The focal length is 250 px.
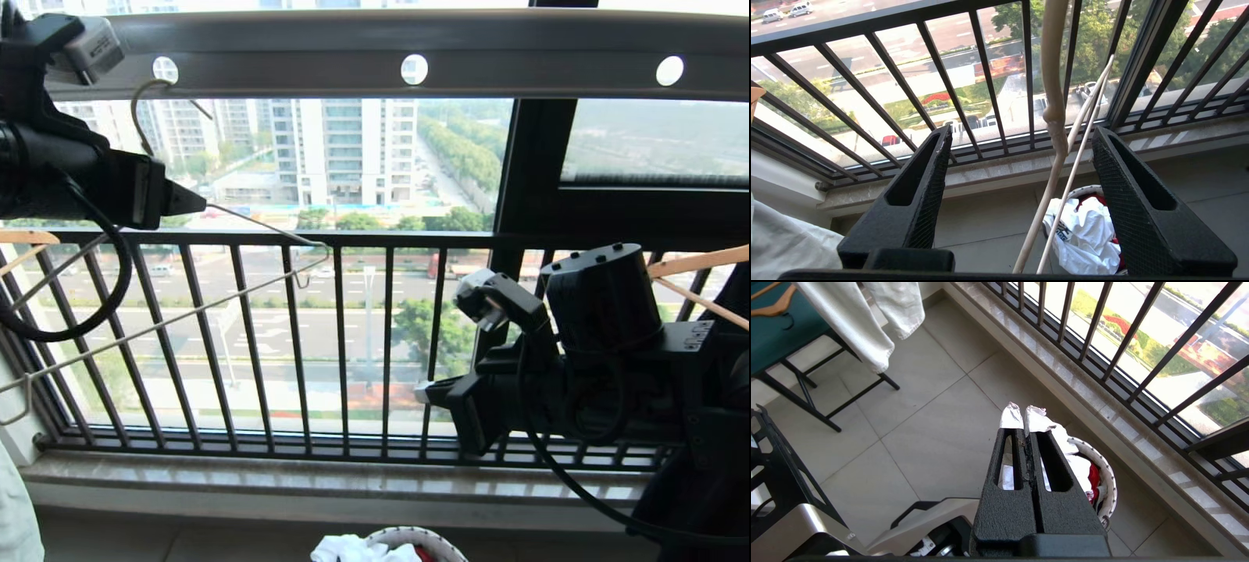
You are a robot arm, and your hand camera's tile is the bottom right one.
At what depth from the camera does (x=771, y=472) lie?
0.366 meters

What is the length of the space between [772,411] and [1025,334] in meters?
1.421

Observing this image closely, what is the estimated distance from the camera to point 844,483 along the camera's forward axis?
1186mm

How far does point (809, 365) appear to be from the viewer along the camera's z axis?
4.004ft

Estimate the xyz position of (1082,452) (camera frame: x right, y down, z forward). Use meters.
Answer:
(0.295, 0.097, 0.887)

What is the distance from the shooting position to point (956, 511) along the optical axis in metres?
0.933

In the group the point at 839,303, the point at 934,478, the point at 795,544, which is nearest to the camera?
the point at 795,544

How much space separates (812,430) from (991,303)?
1.100 meters

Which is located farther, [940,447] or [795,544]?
[940,447]

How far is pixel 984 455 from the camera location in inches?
45.26

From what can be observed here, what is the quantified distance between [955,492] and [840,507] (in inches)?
21.63

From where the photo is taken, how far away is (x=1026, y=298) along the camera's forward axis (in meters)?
0.983

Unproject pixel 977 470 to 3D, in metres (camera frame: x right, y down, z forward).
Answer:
(-0.099, 0.201, 1.133)

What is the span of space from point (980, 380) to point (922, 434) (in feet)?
1.244

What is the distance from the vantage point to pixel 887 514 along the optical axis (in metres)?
1.118

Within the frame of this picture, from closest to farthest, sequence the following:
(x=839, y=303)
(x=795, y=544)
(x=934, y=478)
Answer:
(x=795, y=544), (x=839, y=303), (x=934, y=478)

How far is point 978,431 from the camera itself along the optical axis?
117.7 centimetres

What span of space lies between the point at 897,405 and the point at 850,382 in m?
0.301

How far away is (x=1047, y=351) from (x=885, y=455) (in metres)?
0.877

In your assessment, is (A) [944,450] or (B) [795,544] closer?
(B) [795,544]

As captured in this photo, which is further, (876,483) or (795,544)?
(876,483)

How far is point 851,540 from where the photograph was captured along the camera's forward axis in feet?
1.173

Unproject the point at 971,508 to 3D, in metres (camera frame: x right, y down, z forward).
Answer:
(-0.108, 0.321, 0.968)
